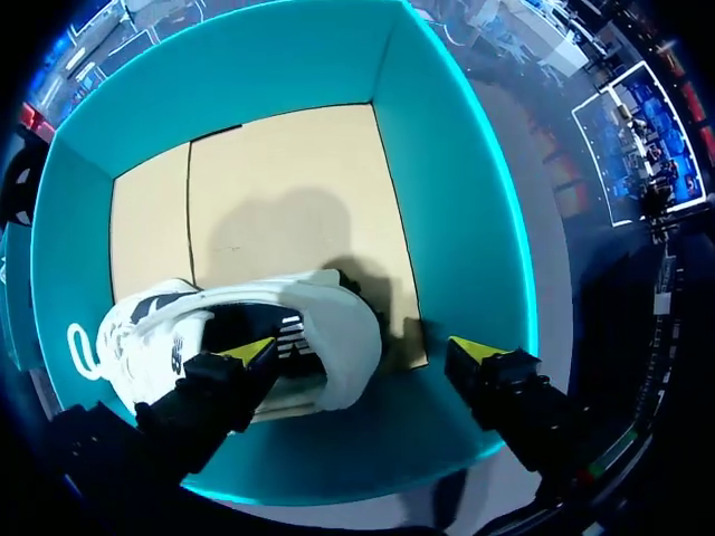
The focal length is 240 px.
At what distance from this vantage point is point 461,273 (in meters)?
0.136

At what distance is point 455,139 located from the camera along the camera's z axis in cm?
11.1

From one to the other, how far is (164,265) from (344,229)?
0.191 meters

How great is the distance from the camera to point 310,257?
20.6 cm

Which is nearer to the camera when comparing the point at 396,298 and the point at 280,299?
the point at 280,299

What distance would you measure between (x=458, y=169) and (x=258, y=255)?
174 millimetres

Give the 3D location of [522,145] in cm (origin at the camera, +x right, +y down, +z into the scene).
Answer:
(24.7, -17.3, 27.6)

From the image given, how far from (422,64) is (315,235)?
164mm

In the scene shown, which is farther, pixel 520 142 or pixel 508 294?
pixel 520 142

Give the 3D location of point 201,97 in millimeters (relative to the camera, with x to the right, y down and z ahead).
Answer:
(-149, -148, 143)

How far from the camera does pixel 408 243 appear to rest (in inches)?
8.47

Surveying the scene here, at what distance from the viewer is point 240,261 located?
195mm

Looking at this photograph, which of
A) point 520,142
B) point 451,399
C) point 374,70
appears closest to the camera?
point 451,399

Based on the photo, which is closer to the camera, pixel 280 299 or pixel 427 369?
pixel 280 299

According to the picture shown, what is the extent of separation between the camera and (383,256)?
21.6 centimetres

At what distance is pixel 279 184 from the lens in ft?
0.676

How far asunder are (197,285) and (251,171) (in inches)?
4.82

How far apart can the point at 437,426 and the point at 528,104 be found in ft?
1.707

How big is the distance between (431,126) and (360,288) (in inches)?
5.64

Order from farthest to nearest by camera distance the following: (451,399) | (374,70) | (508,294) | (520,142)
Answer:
1. (520,142)
2. (374,70)
3. (451,399)
4. (508,294)

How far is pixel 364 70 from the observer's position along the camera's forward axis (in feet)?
0.573

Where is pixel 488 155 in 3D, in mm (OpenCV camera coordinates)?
(58, -47, 90)

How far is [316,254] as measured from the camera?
0.207 metres
